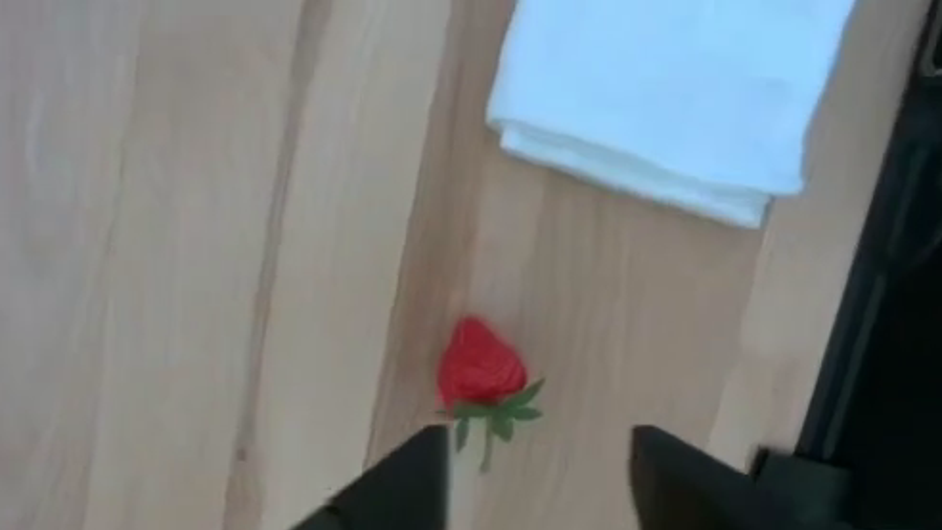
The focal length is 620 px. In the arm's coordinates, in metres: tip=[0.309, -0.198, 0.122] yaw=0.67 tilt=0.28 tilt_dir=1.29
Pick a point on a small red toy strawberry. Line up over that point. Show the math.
Small red toy strawberry: at (487, 393)
Spot straight below the gripper: (444, 347)
Error right in the picture ≈ 0.012 m
Error up in the picture ≈ -0.014 m
Picture right, in the arm's axes = (cos(yaw), sin(yaw)) = (cos(0.67), sin(0.67)) = (0.784, 0.621)
Picture up, in the arm's axes = (-sin(yaw), cos(yaw)) = (-0.621, 0.784)
Move = error right * picture right + error up * picture up = 0.012 * (0.784, 0.621) + (-0.014) * (-0.621, 0.784) = (0.018, -0.004) m
Goal = tip + move = (0.309, -0.198) + (0.018, -0.004) = (0.327, -0.202) m
Distance to move = sqrt(0.018^2 + (-0.004)^2) = 0.018 m
Lined up before the move (within 0.02 m)? 0.018 < 0.02, so yes
